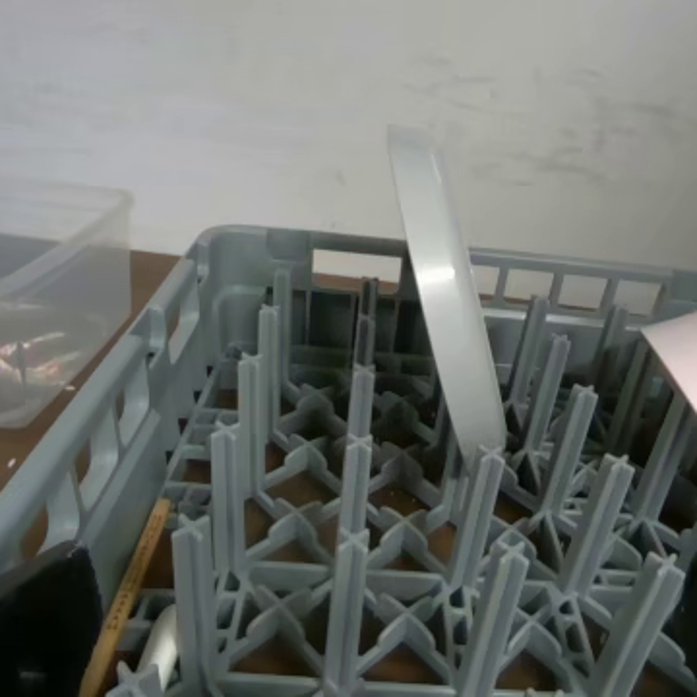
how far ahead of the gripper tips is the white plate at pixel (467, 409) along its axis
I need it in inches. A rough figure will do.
Still 6 inches.

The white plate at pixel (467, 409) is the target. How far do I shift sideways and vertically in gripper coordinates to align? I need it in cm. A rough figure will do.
Shift 3 centimetres right and 7 centimetres down.

